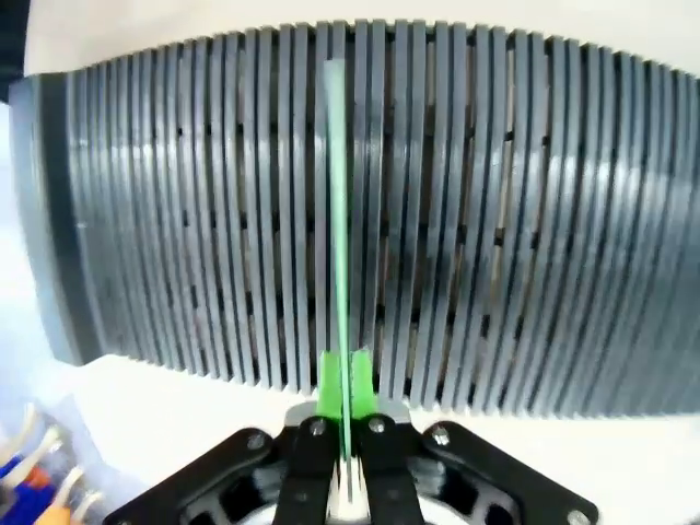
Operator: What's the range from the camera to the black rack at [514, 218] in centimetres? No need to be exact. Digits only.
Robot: 15
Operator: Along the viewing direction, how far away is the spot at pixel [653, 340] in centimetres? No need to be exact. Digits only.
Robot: 15
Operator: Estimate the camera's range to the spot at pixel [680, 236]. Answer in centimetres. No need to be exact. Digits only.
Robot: 14
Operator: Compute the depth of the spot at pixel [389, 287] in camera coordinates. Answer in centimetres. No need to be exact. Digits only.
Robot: 17
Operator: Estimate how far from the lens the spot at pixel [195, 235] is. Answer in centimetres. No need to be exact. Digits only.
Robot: 18
